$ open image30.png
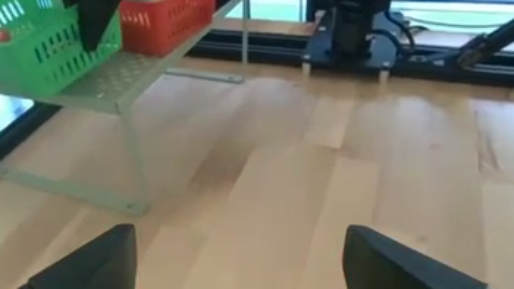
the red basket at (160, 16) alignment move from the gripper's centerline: 43 millimeters left and 34 millimeters up
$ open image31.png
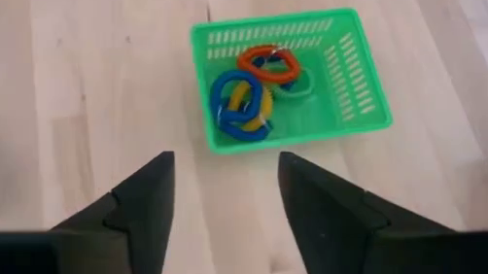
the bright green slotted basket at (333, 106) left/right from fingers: 122 millimeters right
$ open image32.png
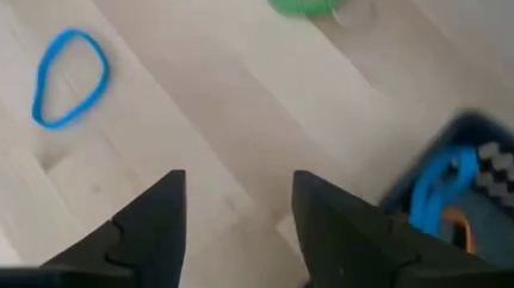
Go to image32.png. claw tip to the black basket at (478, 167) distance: 134 millimeters
